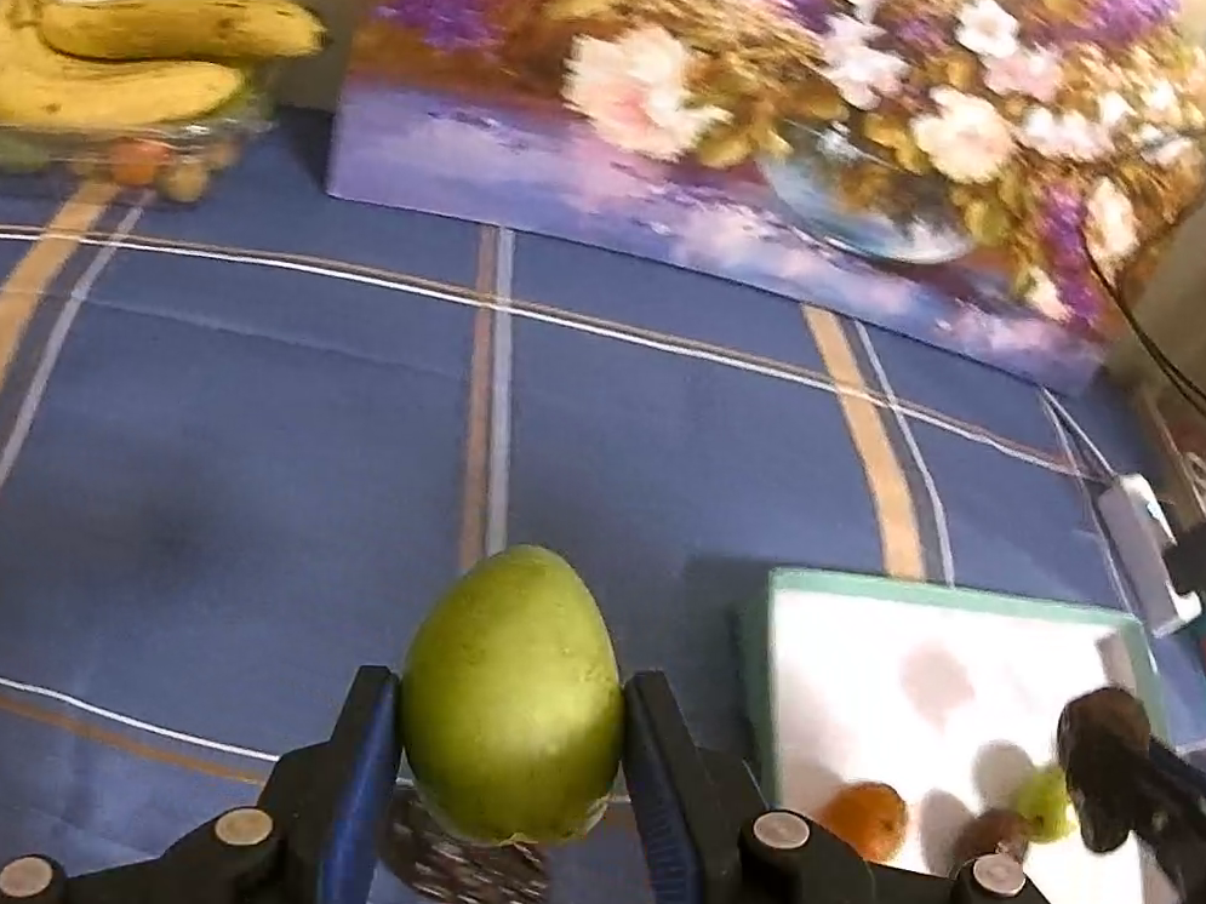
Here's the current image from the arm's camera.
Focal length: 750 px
To place the banana container at 142,160 at the large green pear-shaped fruit at 513,701, would a person move it down or up in the picture?
Answer:
down
Against the large green pear-shaped fruit at 513,701, is the banana container at 142,160 positioned right or left in this shot?
Answer:
left
I'm curious, is the large green pear-shaped fruit at 513,701 narrower than 70mm? (Y/N)
Answer:
Y
Against the banana container at 142,160, is the large green pear-shaped fruit at 513,701 farther from or nearer to the camera? Reply farther or closer.
Answer:
closer
